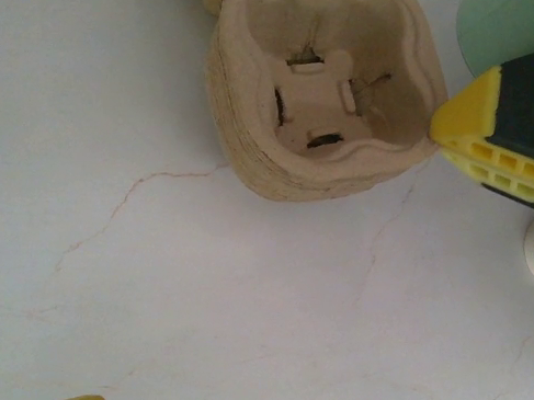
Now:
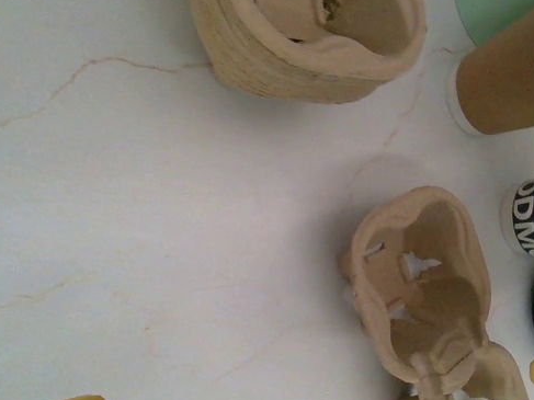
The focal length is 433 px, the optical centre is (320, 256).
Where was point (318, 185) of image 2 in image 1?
[343, 252]
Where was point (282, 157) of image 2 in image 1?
[308, 232]
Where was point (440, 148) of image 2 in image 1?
[457, 196]
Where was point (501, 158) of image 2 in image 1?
hidden
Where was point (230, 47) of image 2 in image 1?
[253, 173]
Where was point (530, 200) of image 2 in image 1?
out of view
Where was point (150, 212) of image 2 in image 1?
[198, 300]
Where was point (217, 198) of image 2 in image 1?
[254, 279]
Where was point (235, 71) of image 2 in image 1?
[259, 188]
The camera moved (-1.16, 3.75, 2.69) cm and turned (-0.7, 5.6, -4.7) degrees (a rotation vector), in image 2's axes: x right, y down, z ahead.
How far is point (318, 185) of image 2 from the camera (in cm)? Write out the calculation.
Same point in image 1: (343, 252)
Lens distortion: small
Corrected for the turn = (343, 252) rotated by (0.7, -5.6, 4.7) degrees = (301, 247)
Disparity in y = 247 - 185 = 62 px
Pixels from centre = 247 - 256 = -9 px
Depth = (focal length * move down - pixels from centre * move ahead) / disparity = (433 * 3.75 - (-9) * 2.69) / 62 = (1623.75 - (-24.21)) / 62 = 1647.96 / 62 = 26.6 cm
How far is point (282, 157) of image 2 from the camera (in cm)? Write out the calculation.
Same point in image 1: (308, 232)
Lens distortion: small
Corrected for the turn = (308, 232) rotated by (0.7, -5.6, 4.7) degrees = (268, 224)
Disparity in y = 224 - 157 = 67 px
Pixels from centre = 224 - 256 = -32 px
Depth = (focal length * move down - pixels from centre * move ahead) / disparity = (433 * 3.75 - (-32) * 2.69) / 67 = (1623.75 - (-86.08)) / 67 = 1709.83 / 67 = 25.5 cm
